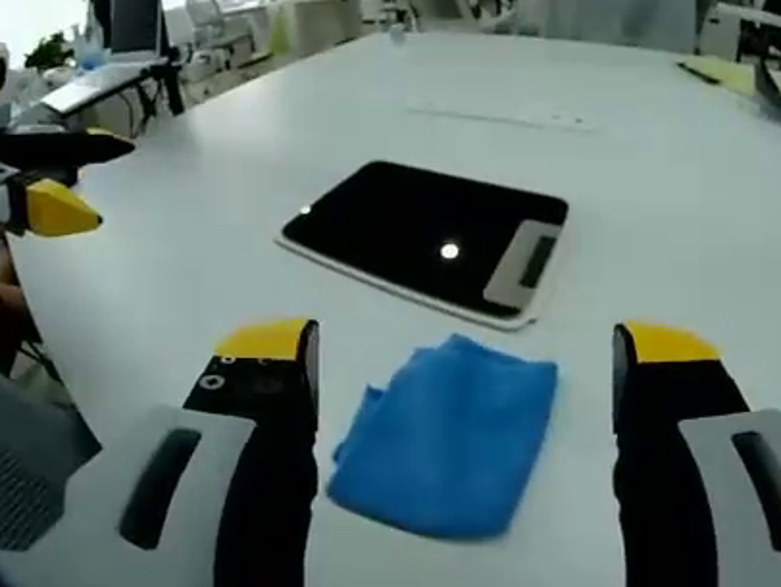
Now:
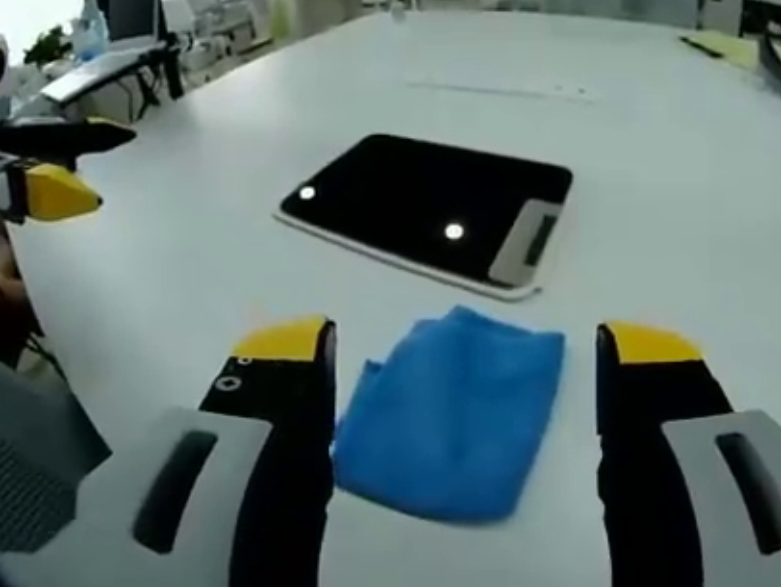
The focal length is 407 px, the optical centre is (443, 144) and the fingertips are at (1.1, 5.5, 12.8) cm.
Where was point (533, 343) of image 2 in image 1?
[528, 372]
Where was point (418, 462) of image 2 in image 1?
[417, 485]
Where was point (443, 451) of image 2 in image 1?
[440, 474]
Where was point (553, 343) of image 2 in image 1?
[546, 372]
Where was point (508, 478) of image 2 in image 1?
[503, 499]
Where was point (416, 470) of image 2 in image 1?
[415, 492]
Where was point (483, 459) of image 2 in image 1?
[480, 482]
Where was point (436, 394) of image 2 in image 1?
[434, 420]
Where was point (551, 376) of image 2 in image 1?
[544, 403]
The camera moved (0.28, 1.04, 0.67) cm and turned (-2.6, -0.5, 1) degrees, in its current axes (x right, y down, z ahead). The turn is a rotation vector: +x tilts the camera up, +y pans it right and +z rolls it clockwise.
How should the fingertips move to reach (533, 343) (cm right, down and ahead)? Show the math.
In image 1: (528, 372)
Lens distortion: too large to triangulate
Estimated depth ≈ 20.0 cm
Right of the camera ≈ 4.9 cm
Down from the camera ≈ 10.9 cm
From the fingertips = (right, down, depth) - fingertips = (4.9, 10.9, 20.0) - (1.1, 5.5, 12.8) = (3.8, 5.4, 7.2) cm
Would closing now pinch that exact spot? no
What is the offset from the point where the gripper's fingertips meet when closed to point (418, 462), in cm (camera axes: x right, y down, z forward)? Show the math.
In image 1: (417, 485)
Lens distortion: too large to triangulate
Estimated depth ≈ 14.3 cm
Right of the camera ≈ -1.2 cm
Down from the camera ≈ 14.5 cm
From the fingertips = (right, down, depth) - fingertips = (-1.2, 14.5, 14.3) - (1.1, 5.5, 12.8) = (-2.3, 9.0, 1.5) cm
Would closing now pinch that exact spot? no
